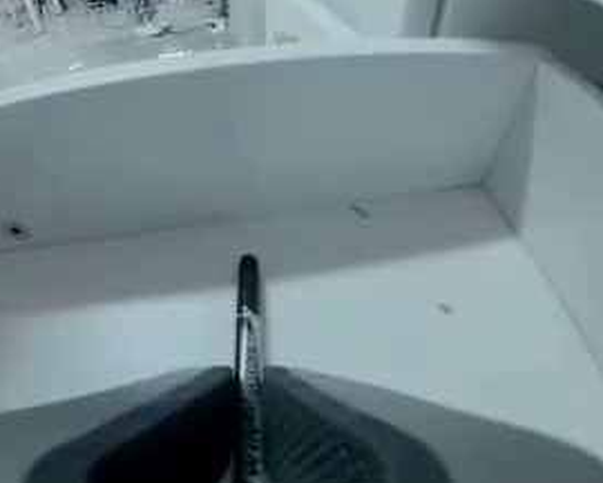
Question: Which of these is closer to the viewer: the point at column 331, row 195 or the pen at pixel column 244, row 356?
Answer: the pen at pixel column 244, row 356

